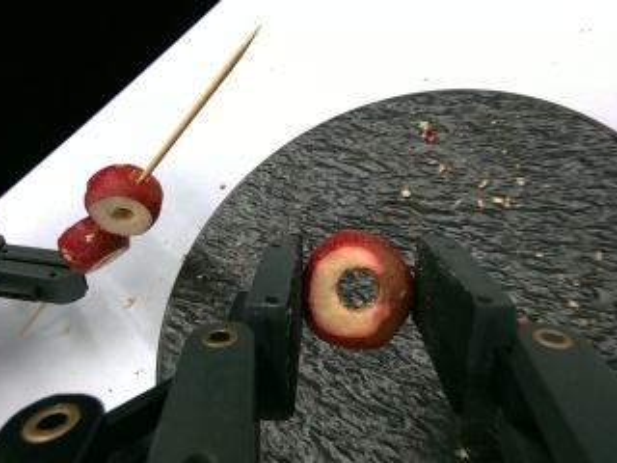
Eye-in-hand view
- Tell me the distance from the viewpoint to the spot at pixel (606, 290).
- 13.1 centimetres
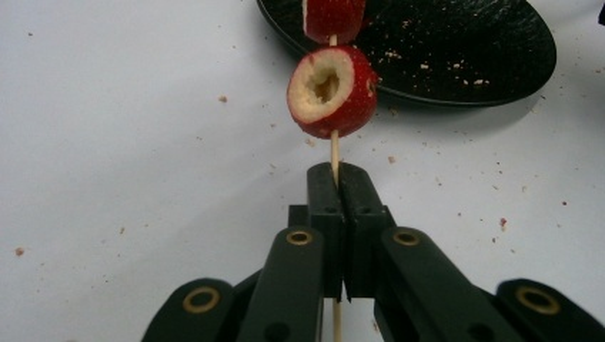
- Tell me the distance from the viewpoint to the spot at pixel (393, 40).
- 20.9 centimetres
